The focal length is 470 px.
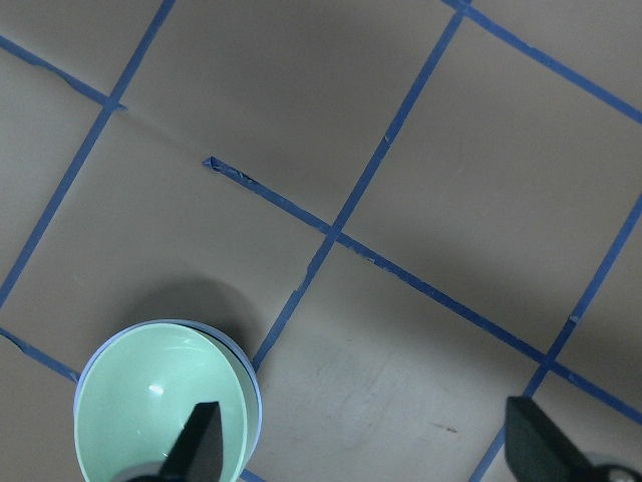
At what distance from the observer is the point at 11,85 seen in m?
0.43

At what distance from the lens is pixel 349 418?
0.44 m

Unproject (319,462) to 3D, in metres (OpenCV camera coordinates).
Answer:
(-0.004, 0.210, 0.444)

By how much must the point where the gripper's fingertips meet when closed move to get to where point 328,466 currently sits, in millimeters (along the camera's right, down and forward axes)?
(-8, 156, 284)

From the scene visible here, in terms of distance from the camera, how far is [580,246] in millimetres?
441

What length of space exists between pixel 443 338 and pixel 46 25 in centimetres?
47.3

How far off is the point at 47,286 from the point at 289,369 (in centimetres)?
24.0

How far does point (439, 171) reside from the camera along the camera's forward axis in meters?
0.44

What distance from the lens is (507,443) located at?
145mm

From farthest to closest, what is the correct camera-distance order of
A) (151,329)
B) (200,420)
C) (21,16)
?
(21,16)
(151,329)
(200,420)

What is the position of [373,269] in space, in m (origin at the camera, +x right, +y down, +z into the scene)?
(0.047, 0.025, 0.440)

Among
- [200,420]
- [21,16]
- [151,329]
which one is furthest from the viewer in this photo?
[21,16]

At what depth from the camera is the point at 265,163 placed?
1.429ft

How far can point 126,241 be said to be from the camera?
1.430ft

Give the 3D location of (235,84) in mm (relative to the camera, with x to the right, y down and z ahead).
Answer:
(-82, -147, 433)

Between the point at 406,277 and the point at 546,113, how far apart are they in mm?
202

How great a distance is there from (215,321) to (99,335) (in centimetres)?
11.0

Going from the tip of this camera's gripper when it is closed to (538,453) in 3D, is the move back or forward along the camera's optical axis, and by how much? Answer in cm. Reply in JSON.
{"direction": "back", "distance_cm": 3.7}

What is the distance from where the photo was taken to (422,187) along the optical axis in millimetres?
438

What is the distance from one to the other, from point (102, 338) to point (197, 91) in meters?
0.25

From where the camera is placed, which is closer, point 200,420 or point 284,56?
point 200,420

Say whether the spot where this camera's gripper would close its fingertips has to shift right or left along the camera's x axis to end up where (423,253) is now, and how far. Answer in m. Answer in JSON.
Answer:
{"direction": "right", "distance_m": 0.082}

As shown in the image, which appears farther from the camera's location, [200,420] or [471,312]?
[471,312]

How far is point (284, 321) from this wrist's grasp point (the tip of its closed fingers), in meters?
0.28

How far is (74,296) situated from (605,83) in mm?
538

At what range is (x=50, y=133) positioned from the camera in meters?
0.43
